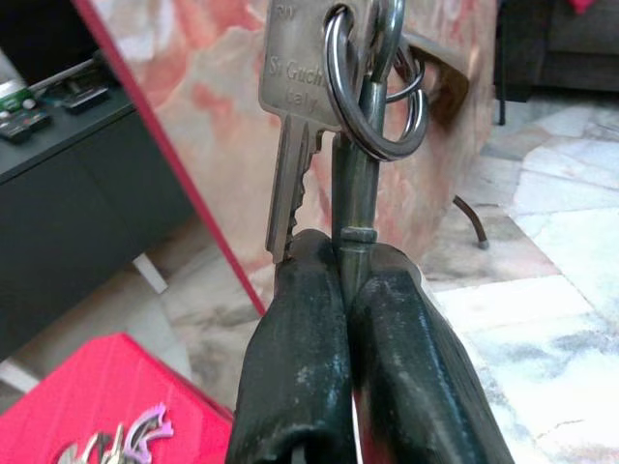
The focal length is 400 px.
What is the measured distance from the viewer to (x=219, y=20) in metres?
0.296

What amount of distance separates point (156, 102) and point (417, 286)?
0.258 meters

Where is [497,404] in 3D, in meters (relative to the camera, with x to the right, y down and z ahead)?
(0.379, 0.358, 0.801)

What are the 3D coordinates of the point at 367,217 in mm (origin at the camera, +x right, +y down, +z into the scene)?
(12, -3, 85)

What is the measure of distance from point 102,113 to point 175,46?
28.19 inches

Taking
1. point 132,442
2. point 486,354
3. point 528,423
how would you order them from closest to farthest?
point 132,442
point 528,423
point 486,354

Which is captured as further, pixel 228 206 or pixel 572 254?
pixel 572 254

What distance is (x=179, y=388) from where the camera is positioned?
0.470 m

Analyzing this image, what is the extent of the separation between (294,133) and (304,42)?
1.9 cm

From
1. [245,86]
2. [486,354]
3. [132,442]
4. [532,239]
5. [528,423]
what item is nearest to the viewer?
[245,86]

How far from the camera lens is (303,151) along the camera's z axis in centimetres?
8.7

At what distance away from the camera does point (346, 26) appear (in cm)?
7.5

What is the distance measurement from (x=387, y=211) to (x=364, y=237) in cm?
57.2

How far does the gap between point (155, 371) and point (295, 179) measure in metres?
0.489

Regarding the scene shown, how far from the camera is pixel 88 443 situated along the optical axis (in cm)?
44.1

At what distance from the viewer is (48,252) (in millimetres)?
866

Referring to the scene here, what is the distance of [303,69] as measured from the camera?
8.4 centimetres

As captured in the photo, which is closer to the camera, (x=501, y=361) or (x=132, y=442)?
(x=132, y=442)

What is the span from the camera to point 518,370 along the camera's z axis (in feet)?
2.763

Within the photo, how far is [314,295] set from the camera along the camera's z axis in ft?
0.226

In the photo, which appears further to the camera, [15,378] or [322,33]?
[15,378]

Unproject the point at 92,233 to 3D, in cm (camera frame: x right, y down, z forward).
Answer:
(-52.5, 0.6, 92.1)

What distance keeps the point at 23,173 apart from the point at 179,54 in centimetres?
71.5
